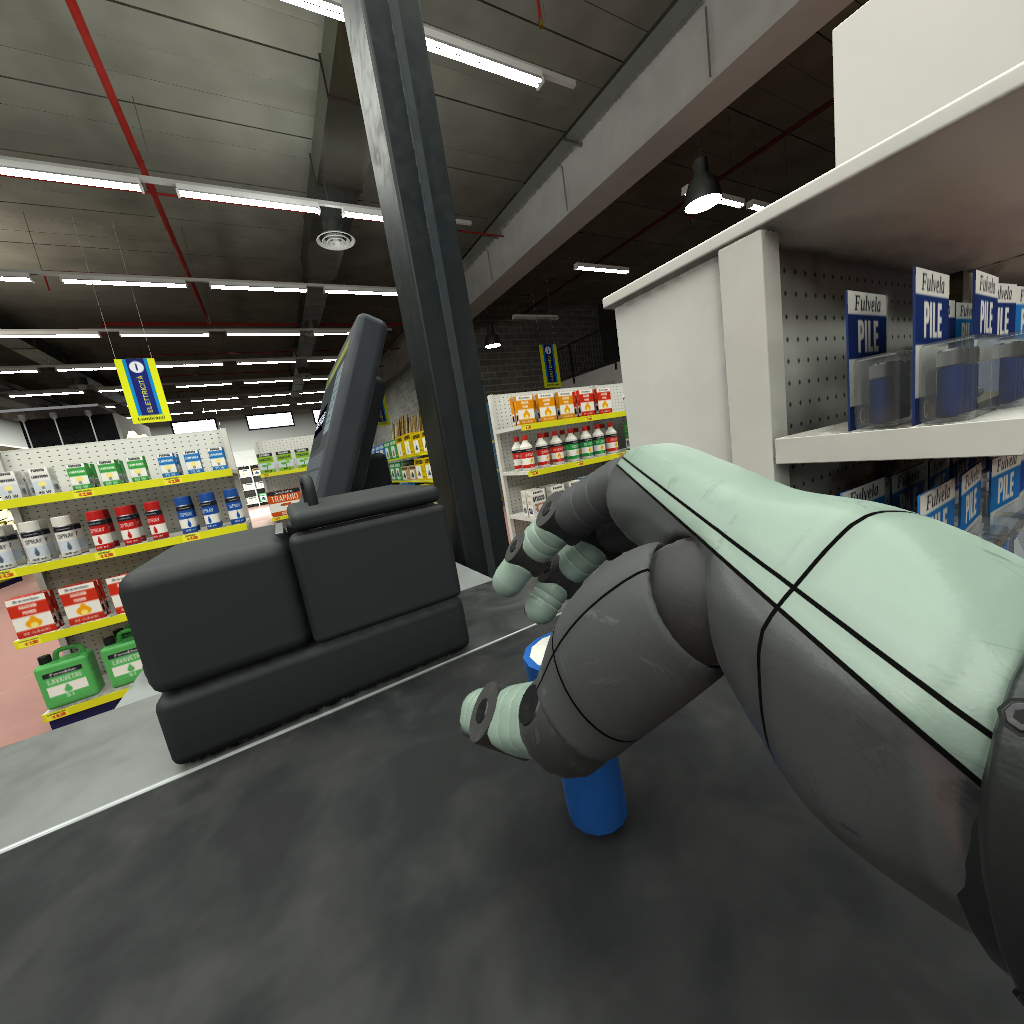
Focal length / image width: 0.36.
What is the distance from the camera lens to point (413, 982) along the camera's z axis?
140 millimetres

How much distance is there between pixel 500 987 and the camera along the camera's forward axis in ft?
0.444

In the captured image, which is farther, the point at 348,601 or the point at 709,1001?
the point at 348,601

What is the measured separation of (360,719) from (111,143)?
8466 millimetres

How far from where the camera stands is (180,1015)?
0.141m

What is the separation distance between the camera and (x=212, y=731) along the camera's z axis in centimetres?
27.5

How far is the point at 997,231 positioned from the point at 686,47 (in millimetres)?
6613

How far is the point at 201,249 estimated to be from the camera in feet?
25.196

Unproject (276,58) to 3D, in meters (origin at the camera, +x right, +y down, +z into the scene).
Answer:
(-2.578, -4.965, 4.437)

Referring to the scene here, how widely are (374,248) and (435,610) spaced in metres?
10.460

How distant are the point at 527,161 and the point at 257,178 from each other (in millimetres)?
4220

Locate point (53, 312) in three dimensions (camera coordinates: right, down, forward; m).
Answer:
(-10.344, -4.501, 9.143)

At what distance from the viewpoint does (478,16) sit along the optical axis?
4.344 m

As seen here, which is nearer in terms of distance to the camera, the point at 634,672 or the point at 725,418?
the point at 634,672

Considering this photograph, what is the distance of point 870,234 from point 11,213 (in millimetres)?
10497

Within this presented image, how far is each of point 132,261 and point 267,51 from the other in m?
5.691

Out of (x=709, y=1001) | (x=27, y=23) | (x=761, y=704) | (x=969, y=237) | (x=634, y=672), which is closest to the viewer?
(x=761, y=704)

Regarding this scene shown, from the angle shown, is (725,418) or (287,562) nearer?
(287,562)

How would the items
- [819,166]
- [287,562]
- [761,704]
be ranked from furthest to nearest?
1. [819,166]
2. [287,562]
3. [761,704]

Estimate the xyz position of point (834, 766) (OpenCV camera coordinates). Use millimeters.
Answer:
(45, 35, 56)

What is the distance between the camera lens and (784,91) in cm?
609.8

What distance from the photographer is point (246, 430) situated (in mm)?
20867

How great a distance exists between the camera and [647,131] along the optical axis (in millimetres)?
5229
